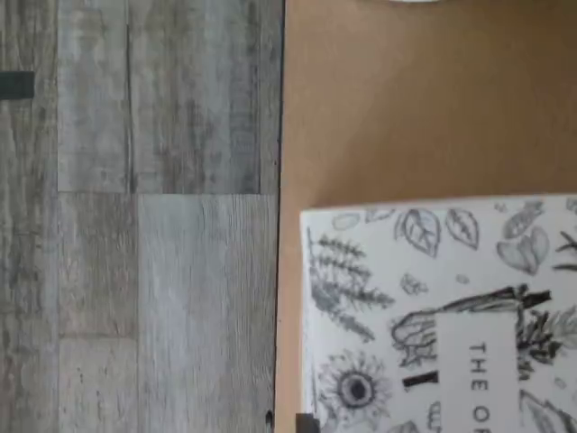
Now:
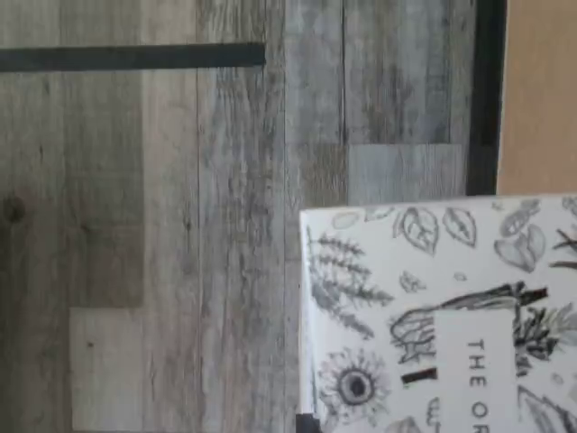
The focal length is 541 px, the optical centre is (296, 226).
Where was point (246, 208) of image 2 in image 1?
[12, 272]
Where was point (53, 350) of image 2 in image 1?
out of view
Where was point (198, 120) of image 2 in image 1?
out of view
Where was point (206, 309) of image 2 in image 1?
out of view
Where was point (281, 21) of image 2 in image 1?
[53, 46]
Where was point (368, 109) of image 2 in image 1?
[161, 152]
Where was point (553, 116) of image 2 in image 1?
[341, 165]
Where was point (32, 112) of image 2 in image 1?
out of view
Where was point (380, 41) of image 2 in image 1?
[174, 72]
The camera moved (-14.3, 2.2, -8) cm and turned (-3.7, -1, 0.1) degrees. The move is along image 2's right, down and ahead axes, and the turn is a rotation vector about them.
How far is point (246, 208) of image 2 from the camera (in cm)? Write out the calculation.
In image 1: (12, 272)
Lens distortion: small
Without the rotation = (12, 272) rotated by (3.7, 1, -0.1) degrees = (25, 237)
Shift in x = 25 − 246 = -221 px
Pixels from centre = 25 − 296 = -271 px
Depth = (focal length × move right − pixels from centre × move ahead) / shift = (541 × (-14.3) − (-271) × (-8)) / (-221) = (-7736.3 − 2168) / (-221) = -9904.3 / (-221) = 44.8 cm
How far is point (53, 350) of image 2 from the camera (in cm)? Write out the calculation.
In image 1: out of view, so can't triangulate
Depth by eye ≈ 46.8 cm
